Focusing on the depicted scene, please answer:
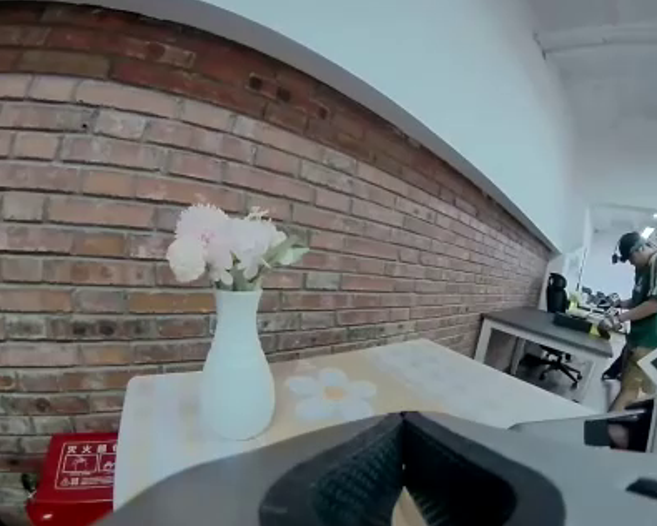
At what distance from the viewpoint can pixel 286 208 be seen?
684 millimetres

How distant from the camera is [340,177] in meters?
0.748

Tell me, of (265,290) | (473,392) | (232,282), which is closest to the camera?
(232,282)

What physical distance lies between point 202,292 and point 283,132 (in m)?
0.443

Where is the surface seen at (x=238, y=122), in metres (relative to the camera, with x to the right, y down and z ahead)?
(-0.226, -0.336, 0.587)

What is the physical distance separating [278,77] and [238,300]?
60.9 cm

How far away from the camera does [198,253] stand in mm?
258

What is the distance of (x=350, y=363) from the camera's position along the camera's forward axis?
22.75 inches

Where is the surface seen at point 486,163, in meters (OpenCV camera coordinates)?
(0.656, -0.453, 0.920)

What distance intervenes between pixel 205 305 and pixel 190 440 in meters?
0.359

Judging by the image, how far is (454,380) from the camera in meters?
0.505

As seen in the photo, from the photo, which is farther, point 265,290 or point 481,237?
point 481,237

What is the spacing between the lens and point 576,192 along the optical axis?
2.062 metres

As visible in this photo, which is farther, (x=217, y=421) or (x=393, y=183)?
(x=393, y=183)

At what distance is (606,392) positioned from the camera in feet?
5.042

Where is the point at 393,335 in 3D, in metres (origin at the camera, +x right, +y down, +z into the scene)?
(0.254, 0.292, 0.960)

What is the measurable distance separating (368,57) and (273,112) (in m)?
0.279

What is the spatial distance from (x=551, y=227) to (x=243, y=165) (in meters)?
2.355

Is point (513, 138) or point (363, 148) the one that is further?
point (513, 138)

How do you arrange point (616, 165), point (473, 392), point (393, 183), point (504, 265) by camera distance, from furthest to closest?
point (616, 165)
point (504, 265)
point (393, 183)
point (473, 392)

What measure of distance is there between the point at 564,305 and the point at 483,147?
2.169m

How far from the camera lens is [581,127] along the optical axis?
199.9 cm

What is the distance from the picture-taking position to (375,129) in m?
0.781
